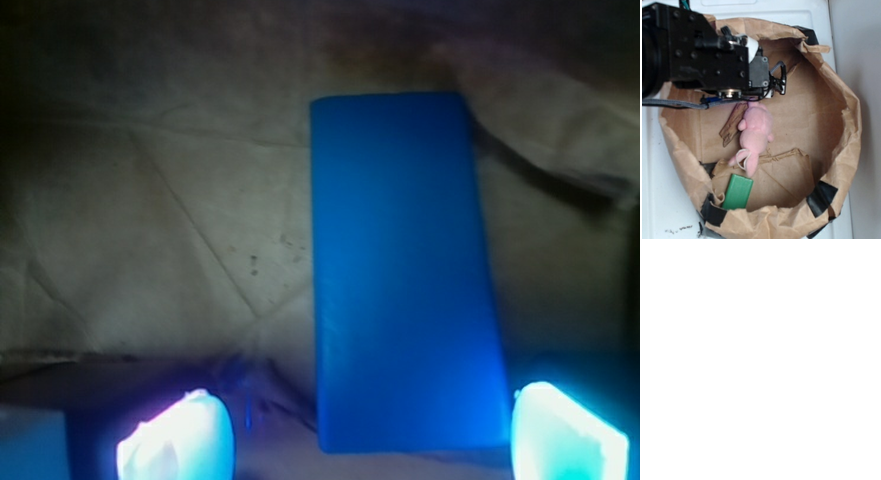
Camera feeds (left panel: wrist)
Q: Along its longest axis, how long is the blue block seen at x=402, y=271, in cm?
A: About 6.1 centimetres
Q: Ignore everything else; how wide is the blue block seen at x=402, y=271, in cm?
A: About 2.9 centimetres
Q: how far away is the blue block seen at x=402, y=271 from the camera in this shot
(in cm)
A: About 6.4 centimetres
